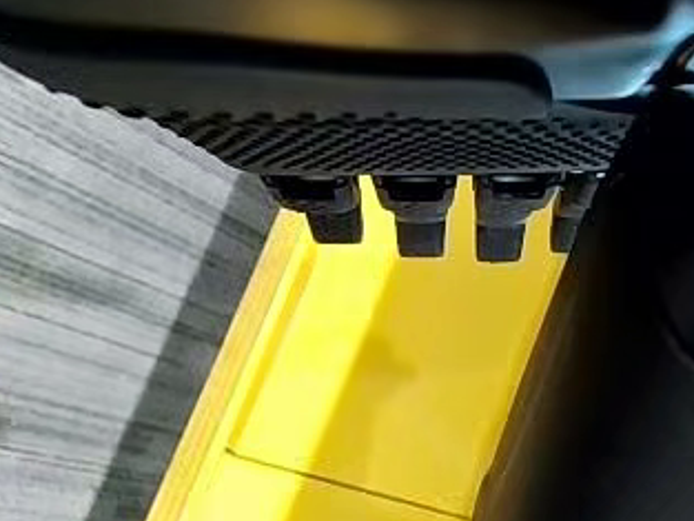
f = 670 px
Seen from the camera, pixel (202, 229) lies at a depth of 66.5 cm.
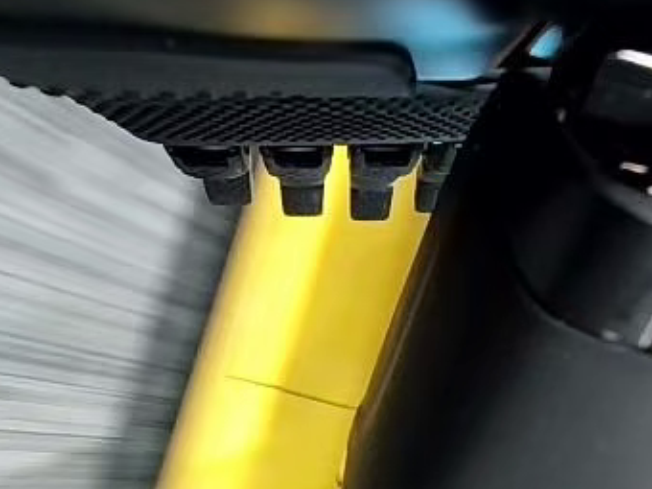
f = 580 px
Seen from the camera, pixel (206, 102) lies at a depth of 8.1 cm.
